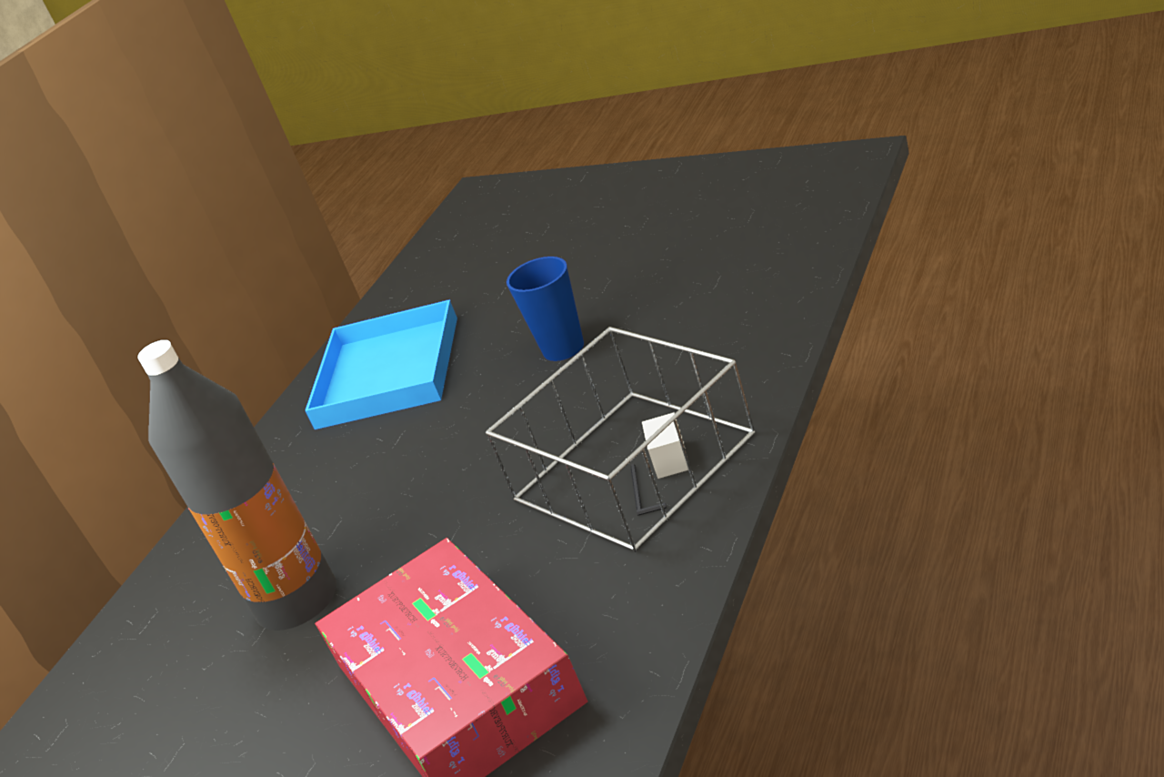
**Question:** How far into the scene is the bottle at (235, 493), counting from the camera?
A: 121 cm B: 84 cm C: 176 cm
**Answer:** A

**Question:** How far into the scene is the box at (452, 665), counting from the camera?
A: 51 cm B: 23 cm C: 111 cm
**Answer:** C

**Question:** Check the photo: how much farther is the surface at (295, 479) than the surface at (745, 508)?
A: 27 cm B: 39 cm
**Answer:** A

**Question:** Which sits in front relative to the camera, the block at (665, 448) or the tray at (383, 365)?
A: the block B: the tray
**Answer:** A

